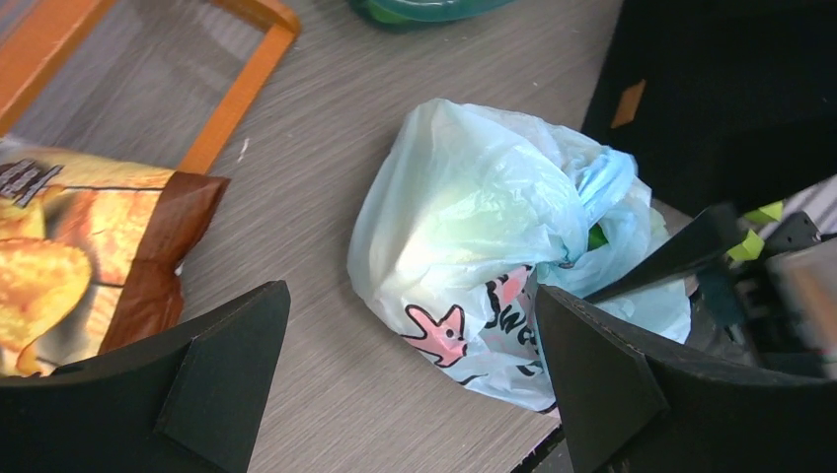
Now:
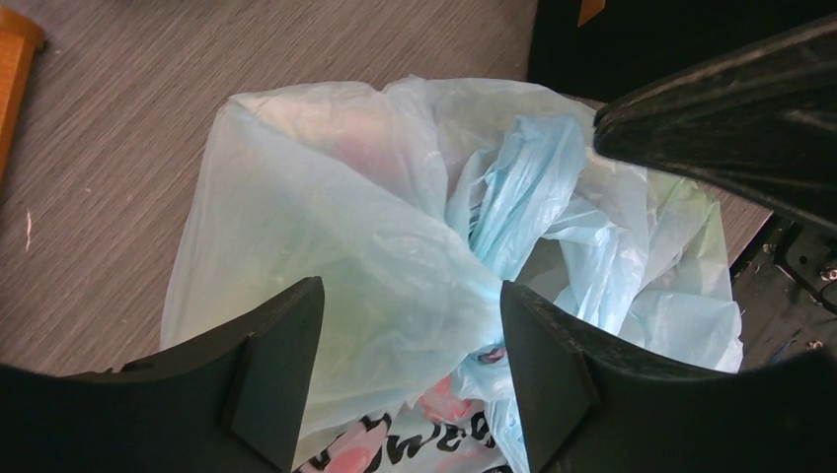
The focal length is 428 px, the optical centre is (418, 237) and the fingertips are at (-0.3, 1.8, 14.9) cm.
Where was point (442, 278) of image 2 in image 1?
[566, 207]
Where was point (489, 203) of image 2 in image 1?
[585, 184]
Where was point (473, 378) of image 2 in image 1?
[554, 274]
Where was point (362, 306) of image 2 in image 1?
[527, 210]
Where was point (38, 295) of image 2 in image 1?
[235, 194]
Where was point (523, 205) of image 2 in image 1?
[604, 189]
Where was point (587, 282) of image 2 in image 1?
[620, 240]
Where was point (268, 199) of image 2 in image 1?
[478, 148]
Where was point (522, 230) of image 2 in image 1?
[602, 201]
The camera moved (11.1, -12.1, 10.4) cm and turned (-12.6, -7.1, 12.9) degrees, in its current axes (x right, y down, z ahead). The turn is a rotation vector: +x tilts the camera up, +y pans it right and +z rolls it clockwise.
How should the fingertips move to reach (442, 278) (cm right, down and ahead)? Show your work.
Match in image 1: (566, 207)
Lens distortion: small
With the camera's turn undone = (566, 207) rotated by (12.6, 7.1, -12.9) degrees = (615, 63)
Shift in y = 63 - 278 = -215 px
Pixels from centre = 63 - 237 = -174 px
Depth = (focal length * move down - pixels from centre * move ahead) / shift = (428 * (-12.1) - (-174) * 10.4) / (-215) = (-5178.8 - (-1809.6)) / (-215) = -3369.2 / (-215) = 15.7 cm
Right of the camera = (x - centre x) * depth / focal length = (442 - 418) * 15.7 / 428 = 0.9 cm
Down from the camera = (y - centre y) * depth / focal length = (278 - 237) * 15.7 / 428 = 1.5 cm
From the fingertips = (right, down, depth) - fingertips = (0.9, 1.5, 15.7) - (-0.3, 1.8, 14.9) = (1.2, -0.3, 0.8) cm
Between the fingers? maybe
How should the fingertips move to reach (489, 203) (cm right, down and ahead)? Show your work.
Match in image 1: (585, 184)
Lens distortion: small
With the camera's turn undone = (585, 184) rotated by (12.6, 7.1, -12.9) degrees = (633, 30)
Shift in y = 30 - 203 = -173 px
Pixels from centre = 30 - 237 = -207 px
Depth = (focal length * move down - pixels from centre * move ahead) / shift = (428 * (-12.1) - (-207) * 10.4) / (-173) = (-5178.8 - (-2152.8)) / (-173) = -3026 / (-173) = 17.5 cm
Right of the camera = (x - centre x) * depth / focal length = (489 - 418) * 17.5 / 428 = 2.9 cm
Down from the camera = (y - centre y) * depth / focal length = (203 - 237) * 17.5 / 428 = -1.4 cm
From the fingertips = (right, down, depth) - fingertips = (2.9, -1.4, 17.5) - (-0.3, 1.8, 14.9) = (3.2, -3.2, 2.6) cm
Between the fingers? no
